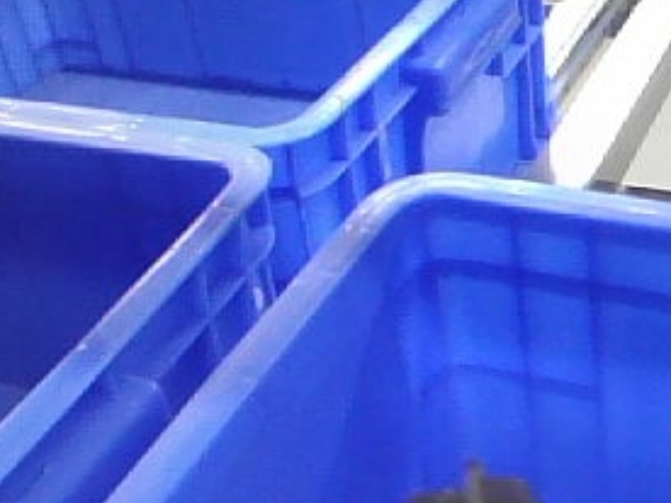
Q1. Let me know the depth of the point at 115,66.
A1. 0.878 m.

Q2. How long would a straight line from the point at 115,66 to the point at 137,358 be?
A2. 0.532 m.

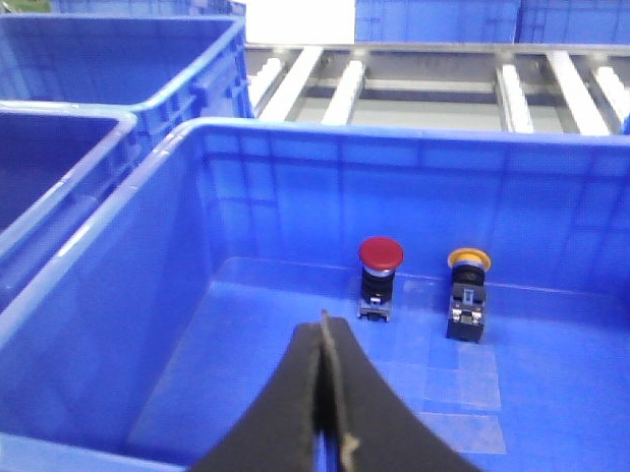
Q3. Let me know the depth of the point at 149,165.
A3. 0.386 m.

Q4. How long would a straight line from the point at 117,33 to the point at 186,85 be?
A4. 0.283 m.

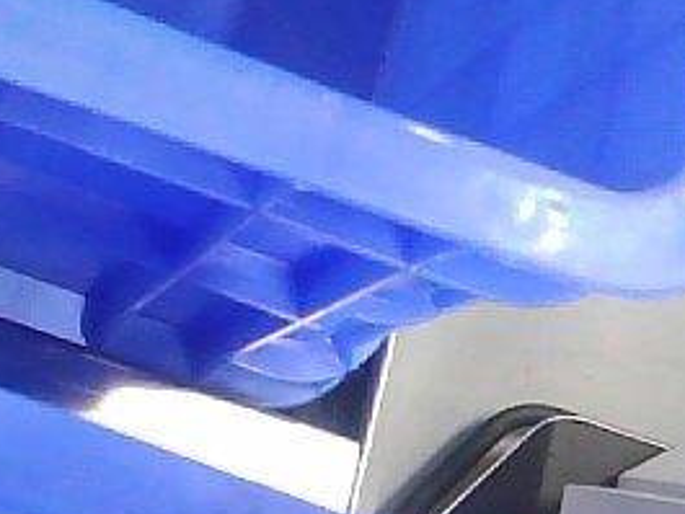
Q5. Let me know the depth of the point at 407,179.
A5. 0.167 m.

Q6. How long would a straight line from the point at 275,187 to the point at 673,47 be?
A6. 0.069 m.

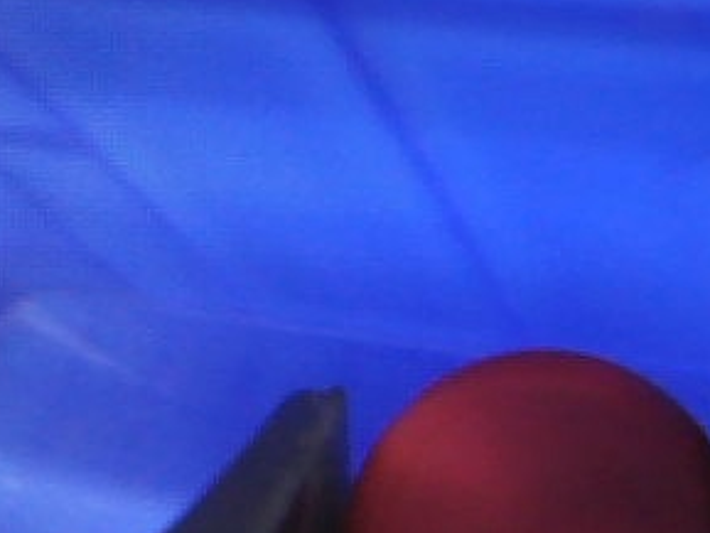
Q7. Let me know the depth of the point at 475,381.
A7. 0.110 m.

Q8. How long would a straight line from the point at 401,362 to the point at 409,318 be?
A8. 0.023 m.

